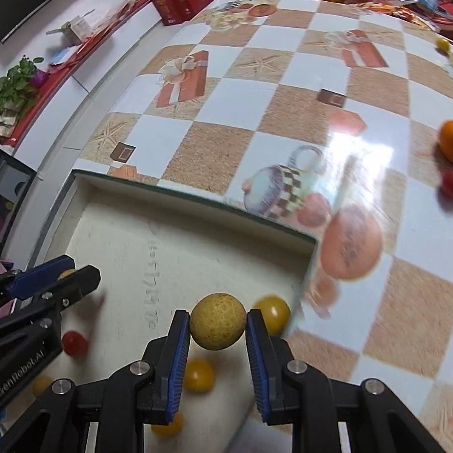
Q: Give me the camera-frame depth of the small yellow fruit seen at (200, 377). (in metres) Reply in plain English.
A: Seen from the camera, the small yellow fruit seen at (200, 377) lies at a depth of 0.139 m.
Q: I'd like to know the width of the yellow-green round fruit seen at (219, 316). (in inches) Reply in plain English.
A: The yellow-green round fruit seen at (219, 316) has a width of 1.0 in.
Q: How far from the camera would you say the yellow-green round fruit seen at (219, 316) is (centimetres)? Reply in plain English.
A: The yellow-green round fruit seen at (219, 316) has a depth from the camera of 10.9 cm.
